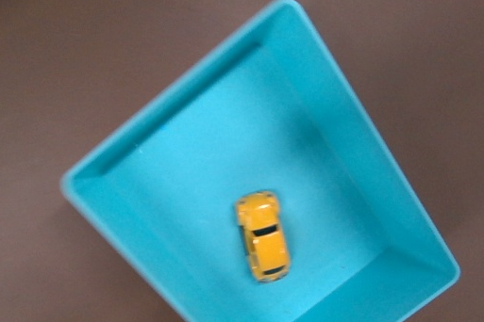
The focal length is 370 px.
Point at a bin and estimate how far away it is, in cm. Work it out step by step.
Pixel: (149, 259)
Edge pixels: (167, 300), (377, 132)
Size in pixels = √((377 − 167)² + (300 − 132)²) = 269 px
Physical size ≈ 24.2 cm
Depth = focal length × physical size / size in pixels = 370 × 24.2 / 269 = 33.3 cm
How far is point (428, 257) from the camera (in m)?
0.397
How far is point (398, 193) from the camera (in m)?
0.356
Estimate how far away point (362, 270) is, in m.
0.463
